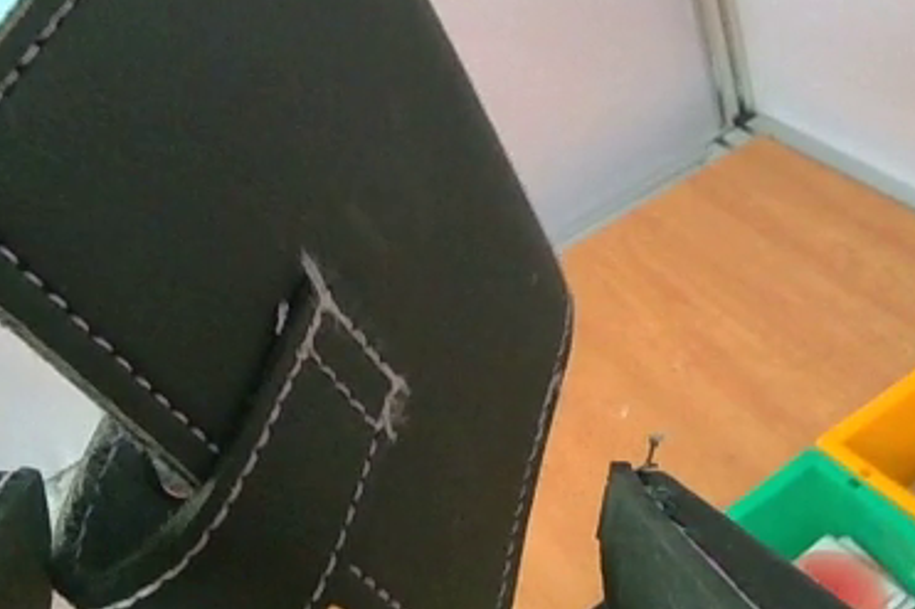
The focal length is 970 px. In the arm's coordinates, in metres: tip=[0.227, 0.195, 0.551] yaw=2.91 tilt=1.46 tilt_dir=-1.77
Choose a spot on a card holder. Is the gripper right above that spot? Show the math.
Card holder: at (213, 171)
Where the gripper would land: (324, 521)
Error right in the image ~ 0.001 m
Error up in the image ~ 0.012 m
Image right, in the arm's axes = (cos(yaw), sin(yaw)) = (cos(2.91), sin(2.91)) = (-0.973, 0.230)
Image up, in the arm's axes = (-sin(yaw), cos(yaw)) = (-0.230, -0.973)
Move = error right * image right + error up * image up = 0.001 * (-0.973, 0.230) + 0.012 * (-0.230, -0.973) = (-0.004, -0.011) m
Goal = tip + move = (0.227, 0.195) + (-0.004, -0.011) = (0.223, 0.184) m
Distance to move = sqrt((-0.004)**2 + (-0.011)**2) = 0.012 m
Lined up (within 0.02 m)? 0.012 < 0.02, so yes
